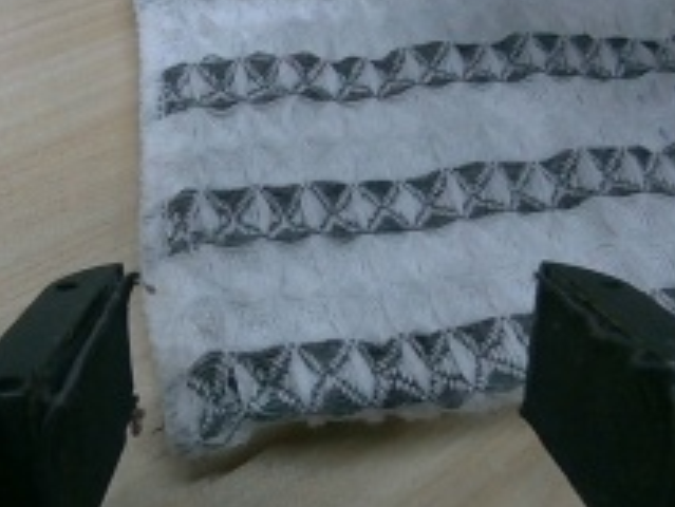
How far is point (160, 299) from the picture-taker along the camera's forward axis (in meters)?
0.120

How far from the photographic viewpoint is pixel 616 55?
0.568ft

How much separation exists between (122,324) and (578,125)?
11.5cm

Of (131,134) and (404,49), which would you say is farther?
(404,49)

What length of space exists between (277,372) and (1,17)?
0.349 ft

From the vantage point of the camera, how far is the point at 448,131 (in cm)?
15.3

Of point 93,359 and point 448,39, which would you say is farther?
point 448,39

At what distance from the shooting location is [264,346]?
4.62 inches

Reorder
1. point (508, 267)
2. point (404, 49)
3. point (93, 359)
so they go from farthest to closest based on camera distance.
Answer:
point (404, 49), point (508, 267), point (93, 359)

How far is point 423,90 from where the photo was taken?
0.517 ft

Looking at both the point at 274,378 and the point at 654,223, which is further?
the point at 654,223

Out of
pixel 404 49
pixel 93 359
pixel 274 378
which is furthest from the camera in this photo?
pixel 404 49

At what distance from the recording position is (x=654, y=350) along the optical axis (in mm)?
75

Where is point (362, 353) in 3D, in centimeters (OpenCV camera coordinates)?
(0.4, 1.7, 11.8)

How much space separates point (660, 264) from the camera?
0.140 meters

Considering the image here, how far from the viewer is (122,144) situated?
0.459ft

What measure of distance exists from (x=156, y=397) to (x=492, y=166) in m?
0.083

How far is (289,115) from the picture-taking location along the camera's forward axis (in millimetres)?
147

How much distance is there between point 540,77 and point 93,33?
0.342 feet

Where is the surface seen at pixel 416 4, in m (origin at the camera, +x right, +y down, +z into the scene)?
(0.019, -0.061, 0.172)

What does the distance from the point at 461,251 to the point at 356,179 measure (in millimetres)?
26

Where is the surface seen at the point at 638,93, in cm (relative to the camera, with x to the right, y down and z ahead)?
(7.0, -3.7, 16.7)

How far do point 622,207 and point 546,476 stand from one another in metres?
0.059
